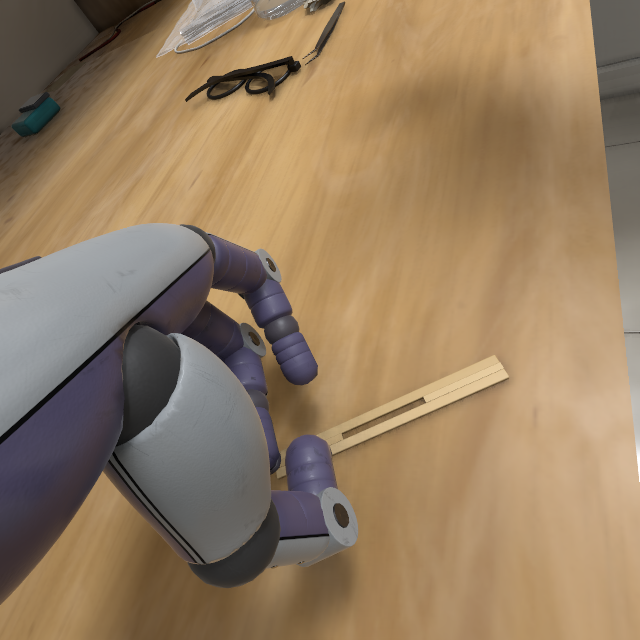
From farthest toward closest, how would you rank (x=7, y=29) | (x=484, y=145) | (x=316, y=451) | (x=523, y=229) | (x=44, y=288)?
(x=7, y=29), (x=484, y=145), (x=523, y=229), (x=316, y=451), (x=44, y=288)

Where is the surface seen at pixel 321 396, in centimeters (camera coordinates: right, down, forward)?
(0.1, 3.8, 20.3)

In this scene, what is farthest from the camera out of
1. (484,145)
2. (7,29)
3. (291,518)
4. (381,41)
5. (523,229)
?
(7,29)

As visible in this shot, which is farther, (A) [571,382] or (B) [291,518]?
(A) [571,382]

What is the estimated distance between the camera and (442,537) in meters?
0.150

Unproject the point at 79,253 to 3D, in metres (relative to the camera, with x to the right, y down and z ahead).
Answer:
(-0.049, -0.014, 0.085)

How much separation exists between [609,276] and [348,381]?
12.3cm

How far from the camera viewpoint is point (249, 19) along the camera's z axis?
1.940 feet

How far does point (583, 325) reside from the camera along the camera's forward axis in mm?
170

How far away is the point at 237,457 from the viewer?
0.087 meters

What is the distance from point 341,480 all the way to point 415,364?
61 millimetres

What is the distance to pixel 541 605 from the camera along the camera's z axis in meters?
0.129

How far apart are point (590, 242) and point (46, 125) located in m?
0.889

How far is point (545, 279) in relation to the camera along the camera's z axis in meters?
0.188

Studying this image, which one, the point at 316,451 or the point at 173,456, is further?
the point at 316,451

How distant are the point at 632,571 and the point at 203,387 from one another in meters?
0.140

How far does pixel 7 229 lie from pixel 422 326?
565mm

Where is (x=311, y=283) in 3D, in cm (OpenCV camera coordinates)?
(-0.5, -2.2, 24.8)

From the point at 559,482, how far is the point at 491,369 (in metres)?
0.048

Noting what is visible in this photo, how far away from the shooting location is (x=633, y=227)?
99.0 cm

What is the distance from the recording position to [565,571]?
131 millimetres

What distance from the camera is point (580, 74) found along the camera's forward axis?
252mm

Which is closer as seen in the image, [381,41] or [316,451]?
[316,451]
